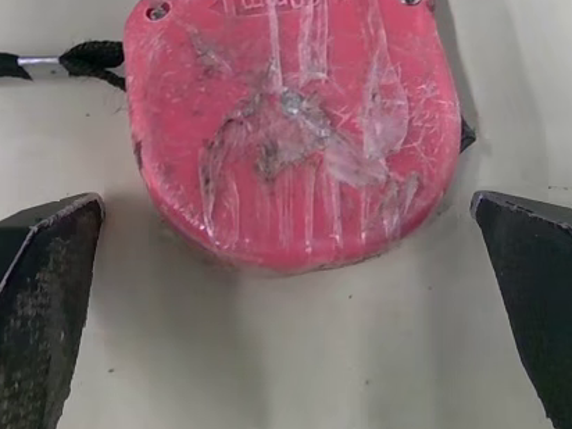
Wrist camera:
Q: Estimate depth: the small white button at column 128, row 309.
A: I can't spot any small white button.
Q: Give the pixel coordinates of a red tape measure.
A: column 295, row 103
